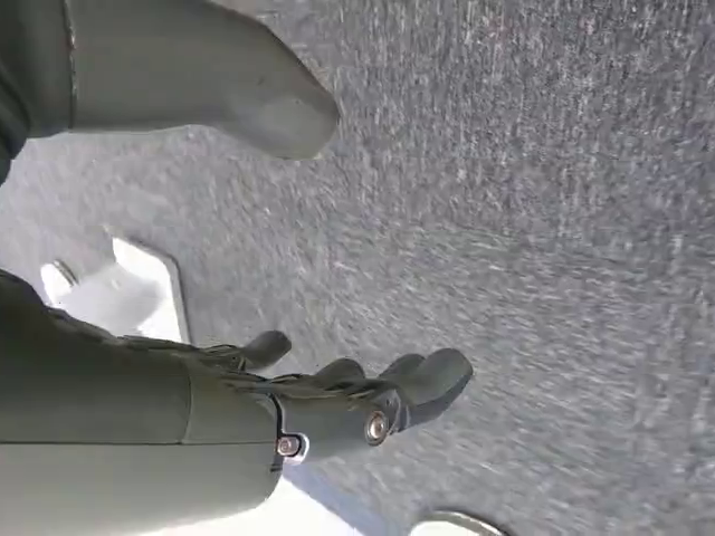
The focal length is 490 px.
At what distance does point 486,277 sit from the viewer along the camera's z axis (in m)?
0.722

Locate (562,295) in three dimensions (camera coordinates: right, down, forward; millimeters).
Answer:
(275, 37, 660)

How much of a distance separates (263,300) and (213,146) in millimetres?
355

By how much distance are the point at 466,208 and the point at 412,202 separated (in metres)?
0.089

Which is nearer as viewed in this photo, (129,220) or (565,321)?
(565,321)

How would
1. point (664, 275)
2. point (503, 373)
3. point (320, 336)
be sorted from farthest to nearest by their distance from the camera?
1. point (320, 336)
2. point (503, 373)
3. point (664, 275)

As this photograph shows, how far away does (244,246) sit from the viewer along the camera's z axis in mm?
1072

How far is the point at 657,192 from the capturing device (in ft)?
1.798

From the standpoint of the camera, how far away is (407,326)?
0.856 meters

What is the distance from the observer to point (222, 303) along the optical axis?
3.939 ft

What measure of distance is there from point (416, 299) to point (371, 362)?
7.89 inches

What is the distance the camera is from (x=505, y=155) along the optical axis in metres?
0.638

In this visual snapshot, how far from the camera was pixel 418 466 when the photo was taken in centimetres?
97.8

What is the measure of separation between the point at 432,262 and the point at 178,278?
0.805 meters

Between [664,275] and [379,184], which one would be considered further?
[379,184]

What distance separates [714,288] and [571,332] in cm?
17.3

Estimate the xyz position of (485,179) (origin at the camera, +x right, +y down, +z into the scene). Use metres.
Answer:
(0.173, -0.121, 0.666)

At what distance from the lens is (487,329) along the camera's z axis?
754mm

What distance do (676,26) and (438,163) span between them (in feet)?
1.001

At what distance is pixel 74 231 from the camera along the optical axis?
1.563m

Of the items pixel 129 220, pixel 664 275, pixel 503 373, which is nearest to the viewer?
pixel 664 275

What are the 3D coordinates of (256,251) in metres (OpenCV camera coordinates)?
(-0.222, -0.036, 1.052)
